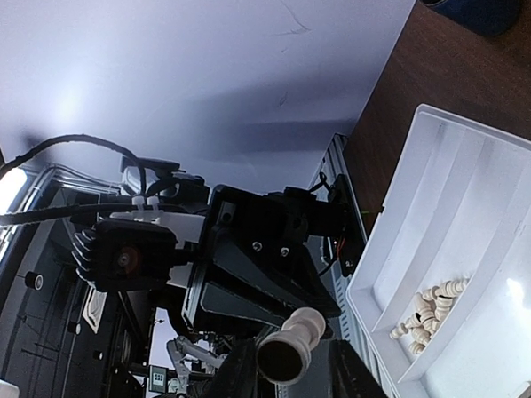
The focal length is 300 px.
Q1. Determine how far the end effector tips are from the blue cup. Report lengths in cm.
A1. Looks like 31.9 cm.

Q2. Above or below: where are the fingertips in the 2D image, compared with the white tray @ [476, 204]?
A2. In the 2D image, the fingertips are below the white tray @ [476, 204].

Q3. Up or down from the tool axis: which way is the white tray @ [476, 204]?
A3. It's down.

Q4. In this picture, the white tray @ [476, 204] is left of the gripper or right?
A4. Right, I think.

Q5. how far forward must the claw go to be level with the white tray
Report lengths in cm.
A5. Around 17.0 cm to go.

